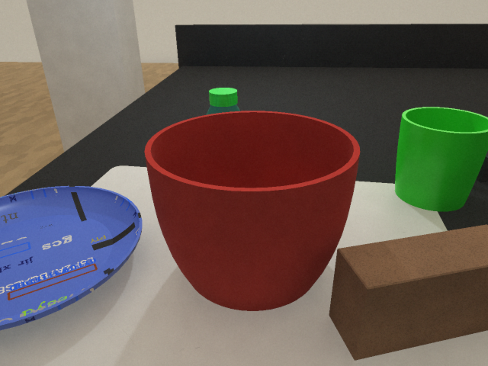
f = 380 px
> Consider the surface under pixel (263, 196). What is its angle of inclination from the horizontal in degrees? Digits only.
90
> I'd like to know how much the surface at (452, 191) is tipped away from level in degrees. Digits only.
84
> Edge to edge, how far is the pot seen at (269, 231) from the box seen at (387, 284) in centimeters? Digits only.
0.8
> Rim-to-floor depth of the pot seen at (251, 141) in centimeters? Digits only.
11.2
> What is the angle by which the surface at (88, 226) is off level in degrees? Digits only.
0
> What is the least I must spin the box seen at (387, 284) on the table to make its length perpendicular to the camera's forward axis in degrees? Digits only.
13
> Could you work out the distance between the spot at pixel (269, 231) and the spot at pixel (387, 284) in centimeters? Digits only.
7.5
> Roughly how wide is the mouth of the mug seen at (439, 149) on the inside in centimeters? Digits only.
8.2
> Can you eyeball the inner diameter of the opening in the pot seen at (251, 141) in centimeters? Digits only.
14.9
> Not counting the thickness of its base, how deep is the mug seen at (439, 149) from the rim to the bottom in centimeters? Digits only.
8.8
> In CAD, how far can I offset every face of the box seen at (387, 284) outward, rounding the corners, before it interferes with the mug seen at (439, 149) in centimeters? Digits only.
11.5
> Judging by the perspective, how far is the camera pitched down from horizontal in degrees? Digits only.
27
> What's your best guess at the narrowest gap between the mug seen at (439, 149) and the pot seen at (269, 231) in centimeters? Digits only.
11.6
